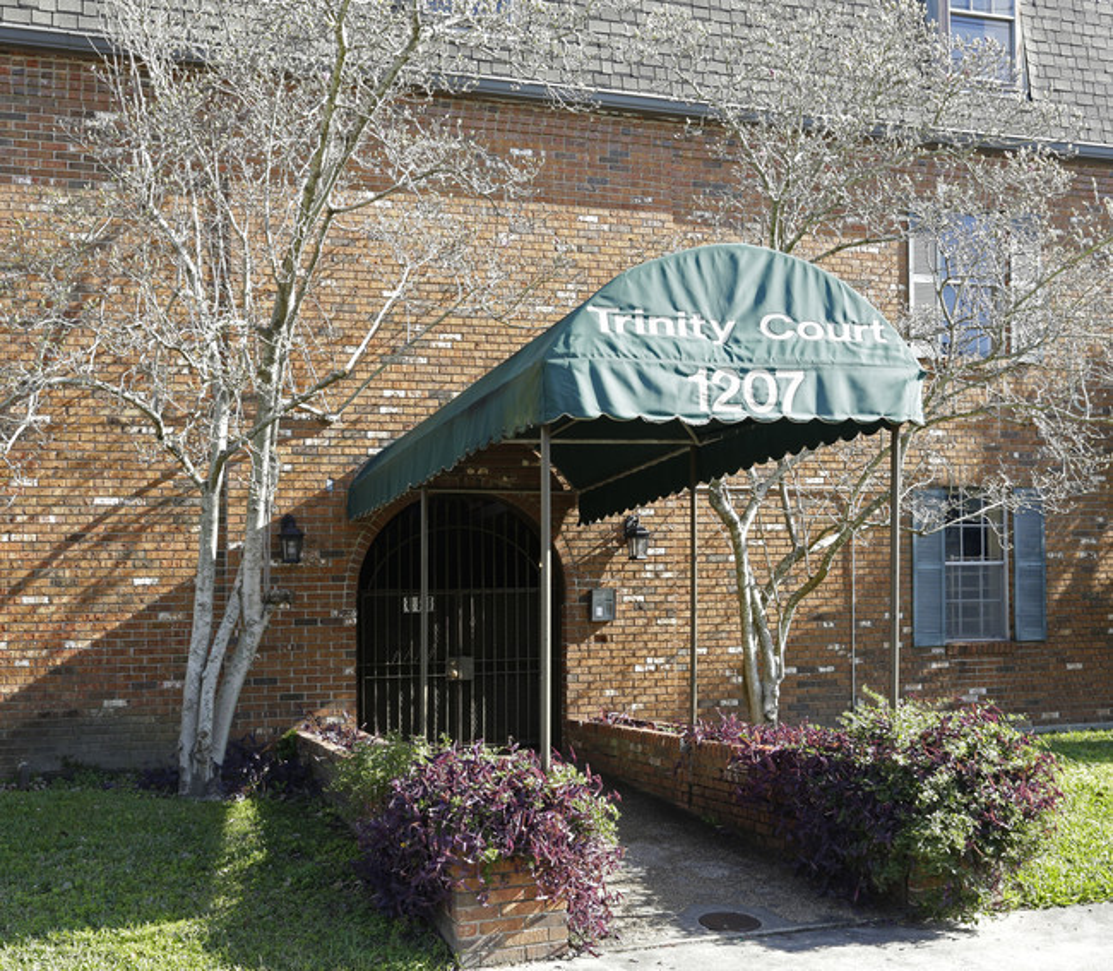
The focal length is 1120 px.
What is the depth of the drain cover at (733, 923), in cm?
625.0
